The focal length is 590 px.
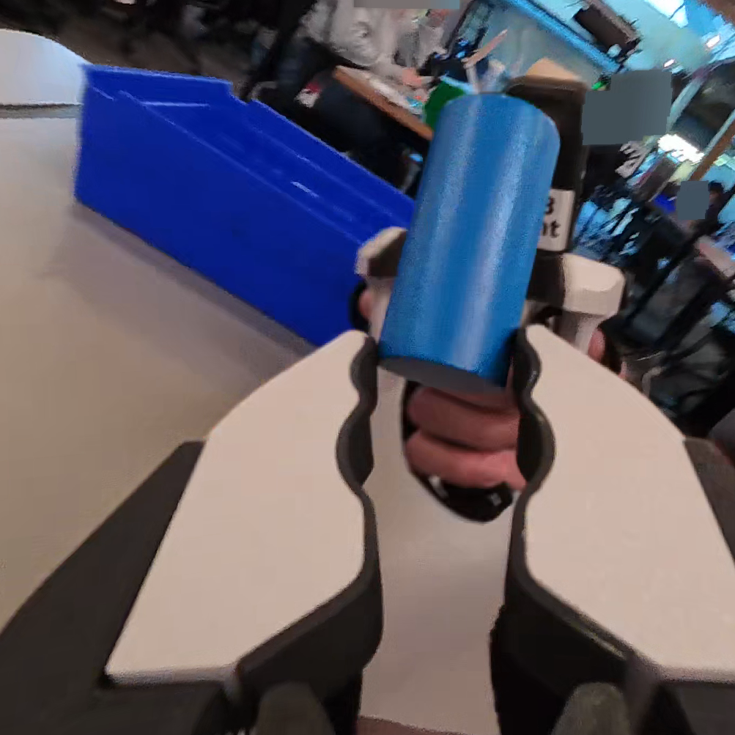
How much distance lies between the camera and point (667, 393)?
3113 mm

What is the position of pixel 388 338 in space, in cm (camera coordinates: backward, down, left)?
(-12.4, -0.6, -0.6)

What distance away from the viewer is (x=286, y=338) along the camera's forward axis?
1.630ft

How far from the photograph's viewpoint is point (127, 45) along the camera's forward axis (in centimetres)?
346.1

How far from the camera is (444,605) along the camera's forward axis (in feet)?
1.112

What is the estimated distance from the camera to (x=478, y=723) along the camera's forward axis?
0.286m

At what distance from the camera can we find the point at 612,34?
96.32 inches

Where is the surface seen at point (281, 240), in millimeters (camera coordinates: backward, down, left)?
(-470, -97, 60)

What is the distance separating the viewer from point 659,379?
127.73 inches

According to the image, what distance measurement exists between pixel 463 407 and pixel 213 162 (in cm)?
31.2

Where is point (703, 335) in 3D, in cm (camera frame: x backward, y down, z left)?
(-334.5, -20.0, -207.0)

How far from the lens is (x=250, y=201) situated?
1.520 feet

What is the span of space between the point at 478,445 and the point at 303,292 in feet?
0.907

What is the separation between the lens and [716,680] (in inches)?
2.19
